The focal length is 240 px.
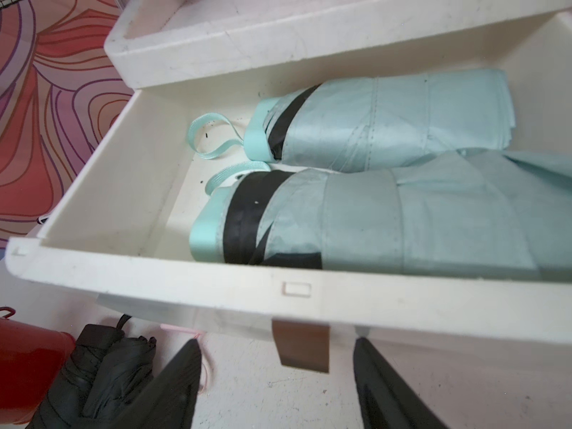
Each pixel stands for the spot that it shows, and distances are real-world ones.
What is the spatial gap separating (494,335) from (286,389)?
23.2 centimetres

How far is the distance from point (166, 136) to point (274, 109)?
0.09 meters

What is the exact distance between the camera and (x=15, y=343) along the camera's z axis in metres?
0.26

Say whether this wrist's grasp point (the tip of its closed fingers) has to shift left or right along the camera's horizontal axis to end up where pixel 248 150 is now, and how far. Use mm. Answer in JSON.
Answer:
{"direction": "left", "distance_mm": 24}

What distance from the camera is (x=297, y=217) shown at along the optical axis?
10.8 cm

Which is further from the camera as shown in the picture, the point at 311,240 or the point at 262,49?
the point at 262,49

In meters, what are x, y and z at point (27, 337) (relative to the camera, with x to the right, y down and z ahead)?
(-0.301, 0.133, 0.269)

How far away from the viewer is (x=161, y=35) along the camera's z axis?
0.14 m

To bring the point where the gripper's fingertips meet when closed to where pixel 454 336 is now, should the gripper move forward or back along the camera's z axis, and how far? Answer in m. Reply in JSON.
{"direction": "back", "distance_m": 0.022}

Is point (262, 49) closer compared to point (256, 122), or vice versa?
point (262, 49)

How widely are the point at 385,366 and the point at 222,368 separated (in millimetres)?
246

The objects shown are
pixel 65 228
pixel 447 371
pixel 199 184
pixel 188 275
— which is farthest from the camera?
pixel 447 371

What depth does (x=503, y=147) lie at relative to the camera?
11.3 centimetres

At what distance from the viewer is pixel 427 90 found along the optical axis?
12.9cm

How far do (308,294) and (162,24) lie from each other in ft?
0.68

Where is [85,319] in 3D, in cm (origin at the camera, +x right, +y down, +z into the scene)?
(-28.5, 13.9, 33.3)

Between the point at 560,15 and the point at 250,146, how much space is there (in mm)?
168

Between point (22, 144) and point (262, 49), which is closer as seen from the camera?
point (262, 49)

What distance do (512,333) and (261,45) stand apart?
155 mm

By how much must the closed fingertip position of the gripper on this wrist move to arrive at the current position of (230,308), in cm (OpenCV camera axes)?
(-1.7, -2.0, -1.2)

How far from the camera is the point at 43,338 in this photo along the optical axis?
0.936ft

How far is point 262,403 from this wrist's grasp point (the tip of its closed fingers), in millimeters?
198

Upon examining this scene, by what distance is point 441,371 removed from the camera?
0.772 feet

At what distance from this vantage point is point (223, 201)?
0.400 ft

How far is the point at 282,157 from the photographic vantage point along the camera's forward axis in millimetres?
158

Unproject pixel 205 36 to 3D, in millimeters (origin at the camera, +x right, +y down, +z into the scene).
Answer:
(-45, -92, 132)

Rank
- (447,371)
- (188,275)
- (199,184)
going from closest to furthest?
(188,275) < (199,184) < (447,371)
